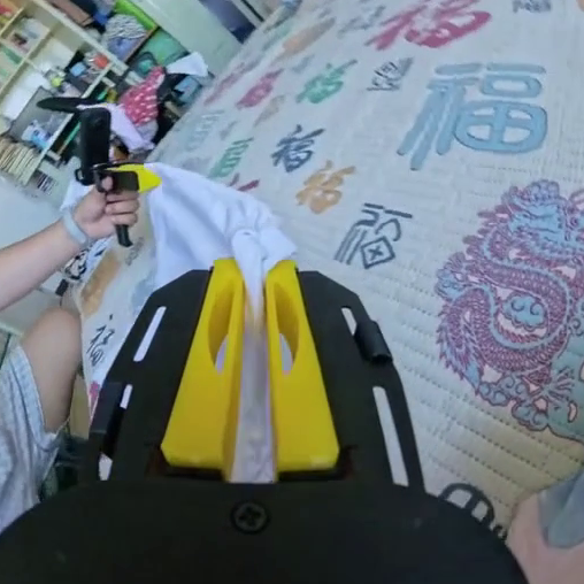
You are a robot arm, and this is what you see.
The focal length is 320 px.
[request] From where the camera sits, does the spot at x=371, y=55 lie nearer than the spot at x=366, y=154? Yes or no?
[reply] No
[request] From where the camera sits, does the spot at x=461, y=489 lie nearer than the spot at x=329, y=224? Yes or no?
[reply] Yes
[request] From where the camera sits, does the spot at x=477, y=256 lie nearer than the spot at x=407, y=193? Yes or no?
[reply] Yes
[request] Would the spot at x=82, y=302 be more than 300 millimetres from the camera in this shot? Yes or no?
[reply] Yes
